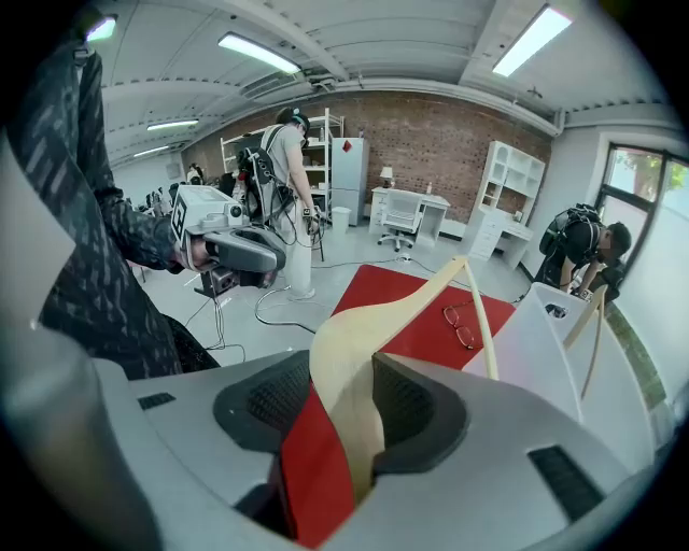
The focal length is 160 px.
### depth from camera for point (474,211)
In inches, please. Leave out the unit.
96.9

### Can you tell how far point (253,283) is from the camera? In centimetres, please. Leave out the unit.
22.0

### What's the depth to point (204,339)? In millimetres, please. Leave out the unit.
1127

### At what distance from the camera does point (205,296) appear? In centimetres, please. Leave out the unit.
151.1

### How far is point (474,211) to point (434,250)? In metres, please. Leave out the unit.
1.191

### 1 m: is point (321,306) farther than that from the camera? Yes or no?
yes

